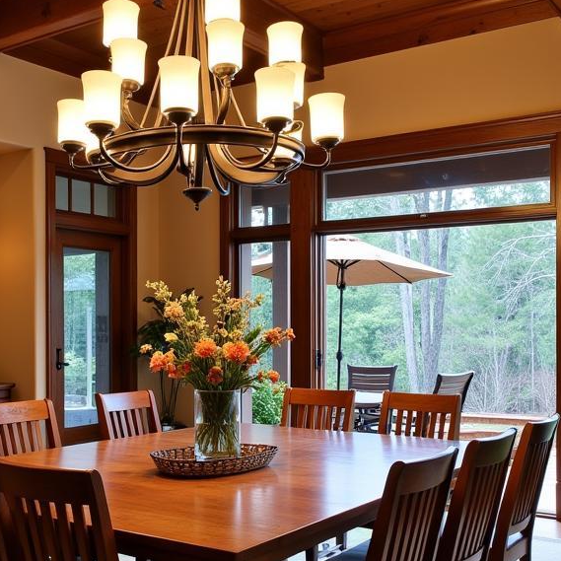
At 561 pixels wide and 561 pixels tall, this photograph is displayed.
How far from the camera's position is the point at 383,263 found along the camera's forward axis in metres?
6.66

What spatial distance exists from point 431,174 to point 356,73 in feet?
2.97

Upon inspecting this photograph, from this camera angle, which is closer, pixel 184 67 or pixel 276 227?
pixel 184 67

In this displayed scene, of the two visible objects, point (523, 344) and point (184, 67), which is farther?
point (523, 344)

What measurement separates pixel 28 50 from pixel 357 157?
8.03ft

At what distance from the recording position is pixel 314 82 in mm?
6103

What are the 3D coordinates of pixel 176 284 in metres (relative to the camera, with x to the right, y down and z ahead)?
(-0.87, 0.03, 6.84)

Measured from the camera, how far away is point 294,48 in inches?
125

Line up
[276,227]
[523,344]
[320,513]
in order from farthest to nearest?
[523,344] → [276,227] → [320,513]

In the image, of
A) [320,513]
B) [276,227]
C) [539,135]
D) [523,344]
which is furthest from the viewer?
[523,344]

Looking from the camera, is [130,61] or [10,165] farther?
[10,165]

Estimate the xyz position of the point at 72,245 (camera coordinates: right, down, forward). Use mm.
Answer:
(-1599, -266, 6199)

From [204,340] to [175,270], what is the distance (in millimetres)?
4026

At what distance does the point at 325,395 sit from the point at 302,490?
1645 millimetres

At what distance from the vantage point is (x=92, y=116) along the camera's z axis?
283cm

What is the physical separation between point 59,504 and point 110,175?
1729 millimetres

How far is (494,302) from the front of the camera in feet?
26.3

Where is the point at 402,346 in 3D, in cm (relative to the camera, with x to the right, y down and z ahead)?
(120, 66, 827)

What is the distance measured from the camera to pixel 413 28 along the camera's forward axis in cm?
571

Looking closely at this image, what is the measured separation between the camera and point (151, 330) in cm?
646

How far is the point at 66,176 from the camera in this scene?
6.09 m

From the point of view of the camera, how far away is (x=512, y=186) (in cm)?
558

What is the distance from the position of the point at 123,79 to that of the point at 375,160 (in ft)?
10.3
